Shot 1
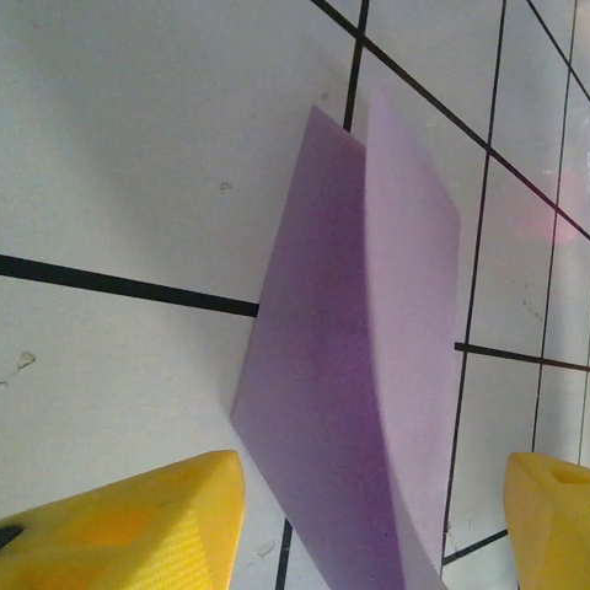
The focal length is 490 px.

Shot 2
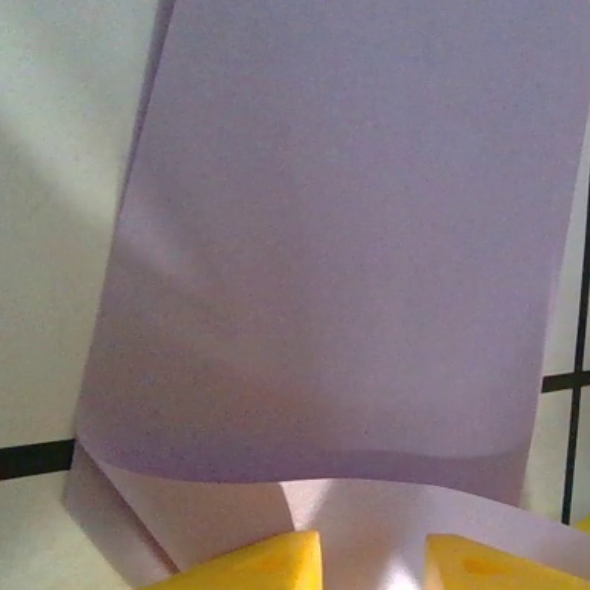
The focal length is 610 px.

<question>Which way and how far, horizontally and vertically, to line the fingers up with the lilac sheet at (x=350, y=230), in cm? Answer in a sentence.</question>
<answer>In the plane perpendicular to the gripper's axis, the tool must move to align with the lilac sheet at (x=350, y=230) by 0.4 centimetres left and 4.4 centimetres up.</answer>
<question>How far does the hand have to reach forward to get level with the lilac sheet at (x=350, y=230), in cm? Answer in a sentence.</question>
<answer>To be level with the lilac sheet at (x=350, y=230), the gripper must still advance 3.1 centimetres.</answer>
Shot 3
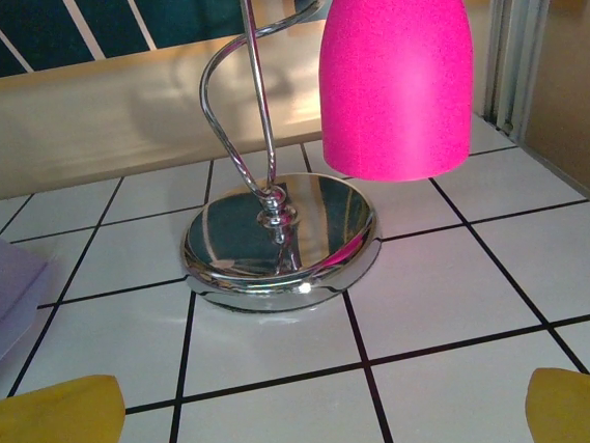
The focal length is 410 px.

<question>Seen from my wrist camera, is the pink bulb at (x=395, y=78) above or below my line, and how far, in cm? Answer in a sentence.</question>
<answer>Seen from the wrist camera, the pink bulb at (x=395, y=78) sits off the gripper axis vertically, at 5.6 centimetres up.</answer>
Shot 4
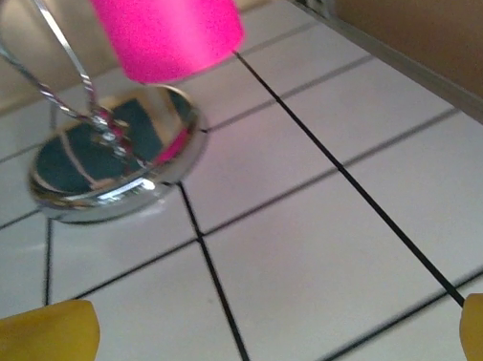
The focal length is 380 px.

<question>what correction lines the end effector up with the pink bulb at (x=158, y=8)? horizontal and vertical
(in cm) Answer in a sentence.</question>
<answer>You point straight at the pink bulb at (x=158, y=8) after moving 6.0 centimetres left and 6.5 centimetres up.</answer>
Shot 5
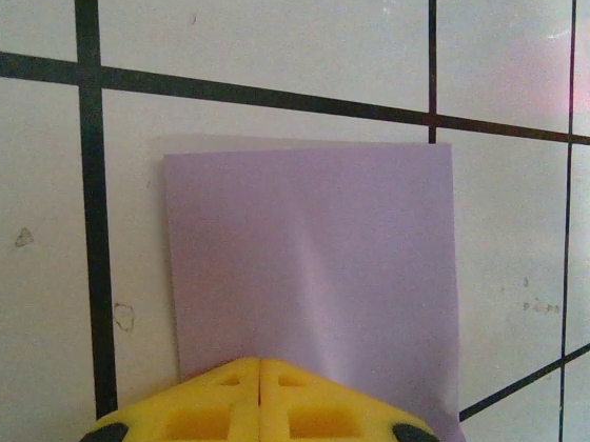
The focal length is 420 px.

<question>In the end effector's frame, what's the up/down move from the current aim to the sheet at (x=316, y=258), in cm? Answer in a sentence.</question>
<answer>Measured in the wrist cam image, the sheet at (x=316, y=258)'s vertical distance from the end effector's aim line is 1.9 centimetres up.</answer>
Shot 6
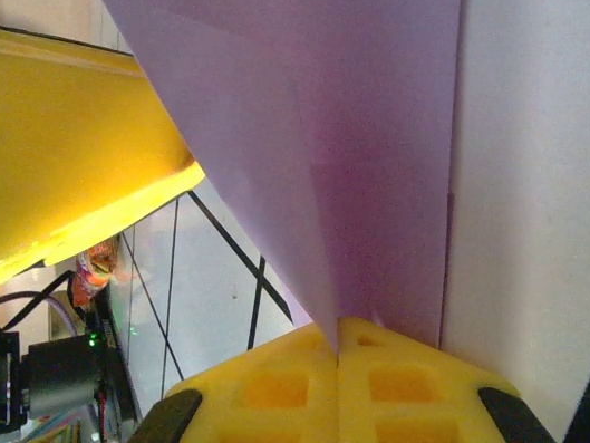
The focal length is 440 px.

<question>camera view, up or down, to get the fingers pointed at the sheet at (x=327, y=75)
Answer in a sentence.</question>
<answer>Pointing the TCP at the sheet at (x=327, y=75) means moving it in the image up.</answer>
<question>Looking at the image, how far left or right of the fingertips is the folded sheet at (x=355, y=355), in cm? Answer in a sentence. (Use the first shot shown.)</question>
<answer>The side-to-side move that centers the gripper on the folded sheet at (x=355, y=355) is 0.5 centimetres left.</answer>
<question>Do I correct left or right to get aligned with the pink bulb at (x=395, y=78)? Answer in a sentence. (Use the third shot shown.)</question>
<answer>For alignment with the pink bulb at (x=395, y=78), the direction of travel is right.</answer>
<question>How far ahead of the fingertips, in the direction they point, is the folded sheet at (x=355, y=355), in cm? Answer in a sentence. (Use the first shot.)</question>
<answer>The approach-axis offset between the TCP and the folded sheet at (x=355, y=355) is 7.7 centimetres.</answer>
